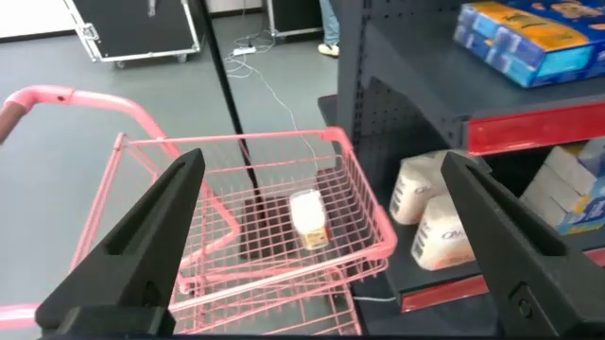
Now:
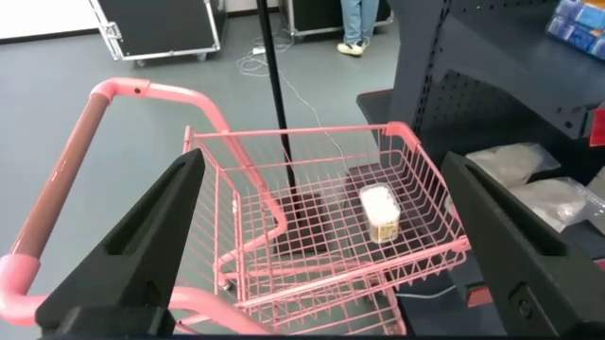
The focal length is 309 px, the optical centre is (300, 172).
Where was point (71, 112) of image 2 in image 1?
[48, 115]
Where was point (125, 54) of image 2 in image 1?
[103, 55]
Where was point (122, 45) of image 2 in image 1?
[100, 47]
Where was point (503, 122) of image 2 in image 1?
hidden
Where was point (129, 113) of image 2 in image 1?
[107, 115]
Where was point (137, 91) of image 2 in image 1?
[61, 98]
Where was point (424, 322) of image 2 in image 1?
[378, 325]
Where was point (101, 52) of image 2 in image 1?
[82, 53]
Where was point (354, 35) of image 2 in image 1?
[333, 36]
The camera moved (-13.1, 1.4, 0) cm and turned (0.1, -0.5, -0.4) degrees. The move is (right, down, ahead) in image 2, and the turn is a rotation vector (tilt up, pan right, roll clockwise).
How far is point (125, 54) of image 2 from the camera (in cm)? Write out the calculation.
Match in image 1: (103, 55)
Lens distortion: small
Without the rotation = (103, 55) rotated by (-0.1, 0.5, 0.4) degrees = (108, 55)
Parallax in x = 108 − 125 = -17 px
Pixels from centre = 108 − 300 = -192 px
Depth = (focal length × move right − pixels from centre × move ahead) ÷ parallax = (309 × (-13.1) − (-192) × 0) ÷ (-17) = (-4047.9 − 0) ÷ (-17) = -4047.9 ÷ (-17) = 238.1 cm
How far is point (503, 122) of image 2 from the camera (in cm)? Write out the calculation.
Match in image 1: hidden, so can't triangulate
Depth by eye ≈ 71.6 cm
